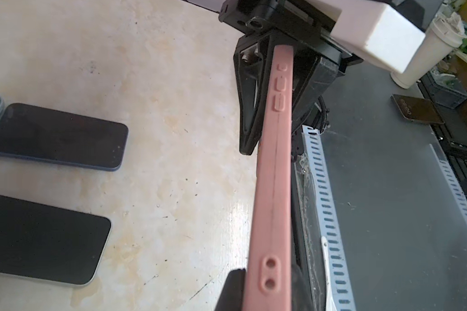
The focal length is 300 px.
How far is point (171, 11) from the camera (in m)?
0.65
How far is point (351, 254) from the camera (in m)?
0.47
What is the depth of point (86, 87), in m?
0.46
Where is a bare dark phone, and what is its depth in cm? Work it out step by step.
Location: (46, 135)
Opposite edges: (53, 162), (63, 112)
Span in pixels = √((63 - 53)² + (162 - 112)²) = 51 px
Physical span ≈ 6.8 cm
Distance = focal length × physical span / span in pixels = 300 × 6.8 / 51 = 40.0 cm
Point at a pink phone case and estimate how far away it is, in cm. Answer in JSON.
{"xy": [266, 308], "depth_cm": 6.4}
